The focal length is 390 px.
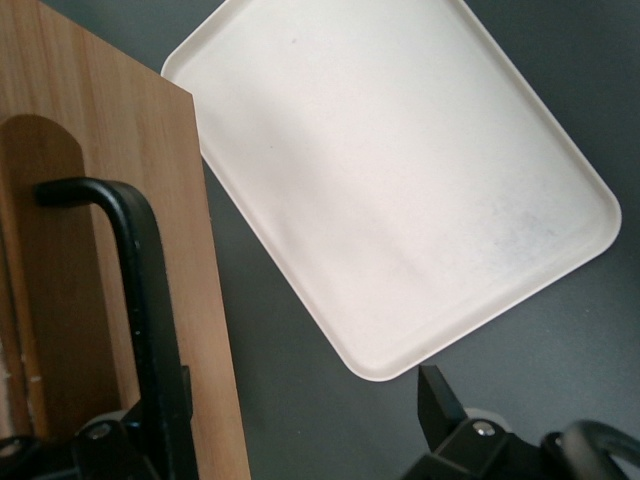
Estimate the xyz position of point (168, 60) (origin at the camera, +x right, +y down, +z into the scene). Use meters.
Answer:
(-0.162, -0.187, 0.396)

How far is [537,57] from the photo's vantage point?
1.076 ft

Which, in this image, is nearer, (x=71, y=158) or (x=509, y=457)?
(x=509, y=457)

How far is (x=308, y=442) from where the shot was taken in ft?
1.299

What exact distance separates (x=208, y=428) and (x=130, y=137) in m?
0.143

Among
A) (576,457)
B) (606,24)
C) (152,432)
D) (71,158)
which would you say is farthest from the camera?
(606,24)

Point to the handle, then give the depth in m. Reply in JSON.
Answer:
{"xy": [140, 320], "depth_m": 0.107}

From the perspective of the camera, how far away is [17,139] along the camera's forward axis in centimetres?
12.0

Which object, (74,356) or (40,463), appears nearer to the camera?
(40,463)

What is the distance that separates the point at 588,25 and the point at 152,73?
0.345m

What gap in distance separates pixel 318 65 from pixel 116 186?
300 millimetres

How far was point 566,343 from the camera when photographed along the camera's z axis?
0.338 meters

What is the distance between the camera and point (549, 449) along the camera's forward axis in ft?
0.291

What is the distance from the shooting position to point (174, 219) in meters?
0.194

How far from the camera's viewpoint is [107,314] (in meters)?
0.144

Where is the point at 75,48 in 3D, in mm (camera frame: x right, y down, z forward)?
(-96, -74, 147)

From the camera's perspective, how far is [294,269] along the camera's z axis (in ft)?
1.264

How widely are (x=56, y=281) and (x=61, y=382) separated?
1.27 inches
